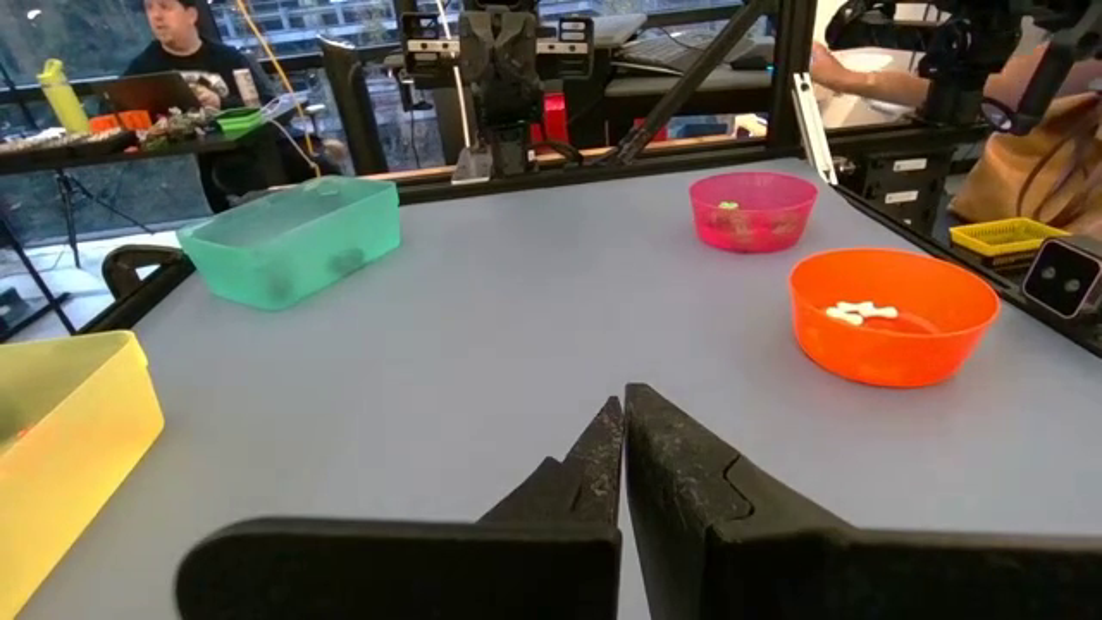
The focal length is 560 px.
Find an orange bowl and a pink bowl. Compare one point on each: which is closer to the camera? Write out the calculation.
Orange bowl: pixel (896, 352), depth ≈ 32.0 cm
Pink bowl: pixel (755, 228), depth ≈ 49.8 cm
Depths: 32.0 < 49.8
Closer to the camera: orange bowl
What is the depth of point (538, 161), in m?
0.77
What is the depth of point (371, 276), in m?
0.55
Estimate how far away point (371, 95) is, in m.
2.43
